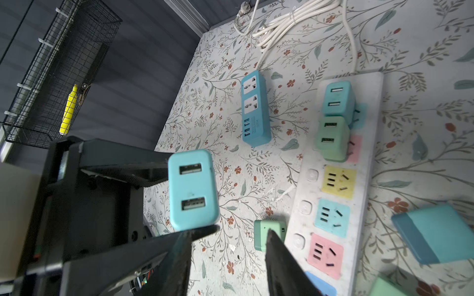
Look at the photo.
Q: Imagine wiping the image blank with a sideways stroke beginning at the right border. Does the teal charger at (336, 99) vanish ahead of the centre point?
Options: no | yes
A: yes
Q: From the camera's view, does the green charger at (332, 138) add to the count of things on the gripper's right side?
Options: yes | no
A: yes
